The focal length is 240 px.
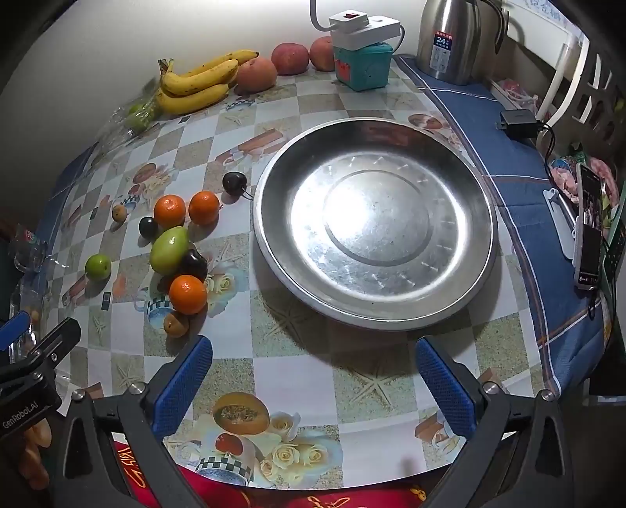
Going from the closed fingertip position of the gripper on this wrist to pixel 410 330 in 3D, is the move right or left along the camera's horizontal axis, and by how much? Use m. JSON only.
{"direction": "right", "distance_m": 0.070}

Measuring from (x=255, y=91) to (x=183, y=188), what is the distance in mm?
232

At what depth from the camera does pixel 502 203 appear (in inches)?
8.48

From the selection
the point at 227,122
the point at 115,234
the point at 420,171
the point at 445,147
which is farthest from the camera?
the point at 227,122

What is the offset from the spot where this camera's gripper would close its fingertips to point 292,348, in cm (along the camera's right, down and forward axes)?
(-1.7, 3.0, 6.3)

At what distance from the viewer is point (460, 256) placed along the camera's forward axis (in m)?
0.197

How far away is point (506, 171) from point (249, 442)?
0.437 m

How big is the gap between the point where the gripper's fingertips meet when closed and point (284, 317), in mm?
77

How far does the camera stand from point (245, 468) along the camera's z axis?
5.68 inches

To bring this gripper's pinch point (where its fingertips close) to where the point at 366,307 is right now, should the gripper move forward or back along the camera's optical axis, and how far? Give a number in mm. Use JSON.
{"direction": "forward", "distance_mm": 60}

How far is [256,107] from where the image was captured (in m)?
0.311

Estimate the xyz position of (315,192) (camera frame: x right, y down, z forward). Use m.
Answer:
(0.004, -0.080, 0.241)

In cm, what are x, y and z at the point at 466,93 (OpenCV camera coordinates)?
(30.3, -34.5, 30.1)

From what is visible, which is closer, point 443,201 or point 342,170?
point 443,201

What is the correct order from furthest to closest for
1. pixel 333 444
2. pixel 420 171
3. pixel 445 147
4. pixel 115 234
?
pixel 115 234, pixel 420 171, pixel 445 147, pixel 333 444

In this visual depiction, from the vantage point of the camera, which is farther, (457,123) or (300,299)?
(457,123)

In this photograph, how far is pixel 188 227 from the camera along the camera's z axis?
248 millimetres

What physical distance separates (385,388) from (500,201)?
0.823ft

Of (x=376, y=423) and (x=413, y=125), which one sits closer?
(x=376, y=423)

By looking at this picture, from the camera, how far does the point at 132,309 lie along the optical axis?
0.719ft

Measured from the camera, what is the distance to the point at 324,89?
31.4cm

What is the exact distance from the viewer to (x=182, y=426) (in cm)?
16.8

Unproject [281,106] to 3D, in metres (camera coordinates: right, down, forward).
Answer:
(-0.046, -0.247, 0.303)

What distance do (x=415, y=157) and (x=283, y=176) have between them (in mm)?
153

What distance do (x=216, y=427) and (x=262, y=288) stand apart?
137 millimetres

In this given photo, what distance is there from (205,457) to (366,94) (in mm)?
507

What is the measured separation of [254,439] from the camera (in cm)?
16.0
